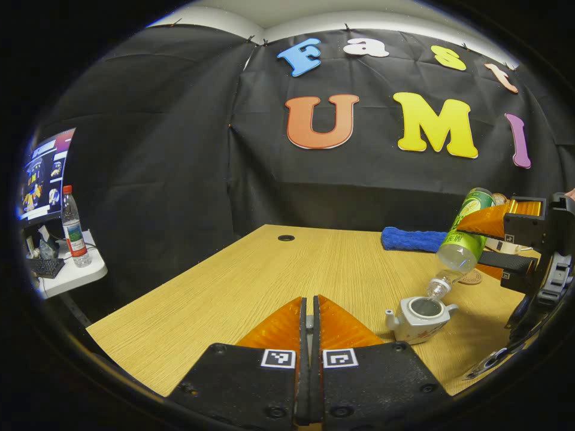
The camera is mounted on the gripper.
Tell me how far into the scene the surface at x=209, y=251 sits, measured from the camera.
It's about 787 millimetres away.
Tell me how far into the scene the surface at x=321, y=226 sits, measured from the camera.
It's about 742 millimetres away.
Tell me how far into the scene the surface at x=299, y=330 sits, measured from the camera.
It's about 93 millimetres away.
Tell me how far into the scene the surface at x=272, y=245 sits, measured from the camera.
It's about 551 millimetres away.
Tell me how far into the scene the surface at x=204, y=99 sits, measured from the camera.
It's about 644 millimetres away.
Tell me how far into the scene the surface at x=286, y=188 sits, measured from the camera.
It's about 767 millimetres away.
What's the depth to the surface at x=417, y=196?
Somewhere near 558 millimetres.
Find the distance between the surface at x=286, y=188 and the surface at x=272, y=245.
Around 312 millimetres.
